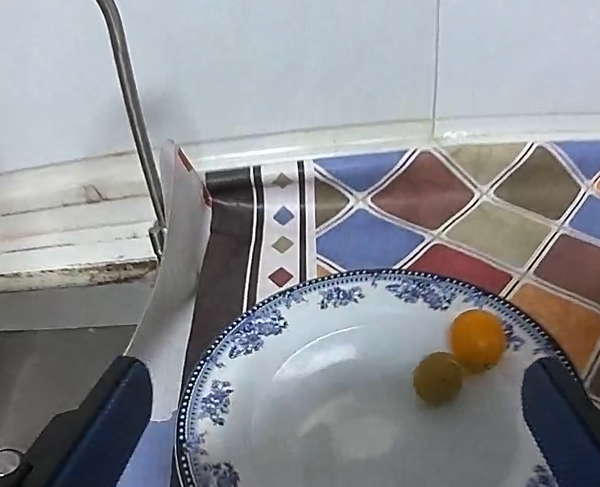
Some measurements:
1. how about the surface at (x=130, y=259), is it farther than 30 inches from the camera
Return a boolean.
False
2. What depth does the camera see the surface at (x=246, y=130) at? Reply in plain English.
It's about 16.0 inches away.
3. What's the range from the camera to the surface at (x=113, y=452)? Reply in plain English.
About 3.6 inches from the camera.
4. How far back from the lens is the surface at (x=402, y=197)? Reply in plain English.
16.1 inches, roughly.
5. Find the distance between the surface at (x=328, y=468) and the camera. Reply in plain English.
It's about 9.1 inches away.
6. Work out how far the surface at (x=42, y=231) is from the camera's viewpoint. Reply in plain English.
Somewhere near 16.8 inches.
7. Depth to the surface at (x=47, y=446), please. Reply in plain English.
Approximately 3.1 inches.
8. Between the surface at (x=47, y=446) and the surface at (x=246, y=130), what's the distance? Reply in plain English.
13.9 inches or so.
